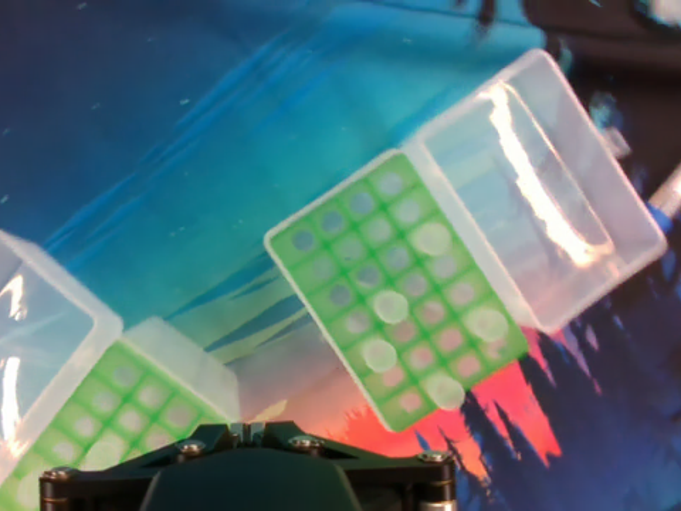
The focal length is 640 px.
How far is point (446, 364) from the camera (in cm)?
33.4
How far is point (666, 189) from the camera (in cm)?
45.6
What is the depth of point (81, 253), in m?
0.463
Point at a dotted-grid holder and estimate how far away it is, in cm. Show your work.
Pixel: (372, 257)
Opposite edges: (329, 192), (465, 394)
Size in pixels = sqrt((465 - 329)^2 + (394 - 192)^2) = 244 px
True size: about 12.3 cm
Distance = focal length * true size / size in pixels = 640 * 12.3 / 244 = 32.3 cm
